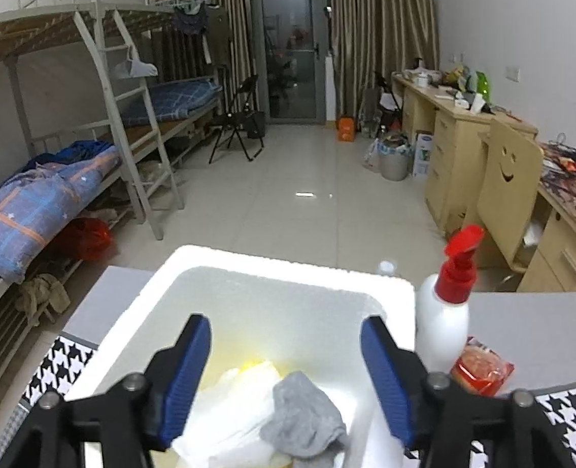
<question>Which is closer to the camera if you compare the white foam box at [391, 302] and the point at [305, 419]?</question>
<answer>The white foam box is closest.</answer>
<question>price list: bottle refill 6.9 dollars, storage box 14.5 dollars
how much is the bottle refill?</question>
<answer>the bottle refill costs 6.9 dollars.</answer>
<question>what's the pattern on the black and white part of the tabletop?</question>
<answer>a houndstooth-style check</answer>
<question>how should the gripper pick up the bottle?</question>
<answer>keep it upright and grip the body gently</answer>
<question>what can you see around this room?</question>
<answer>there's an open white box, a bottle with a red top, a shiny red packet, bunk beds with a ladder, wooden desks, a chair and curtains by a door.</answer>
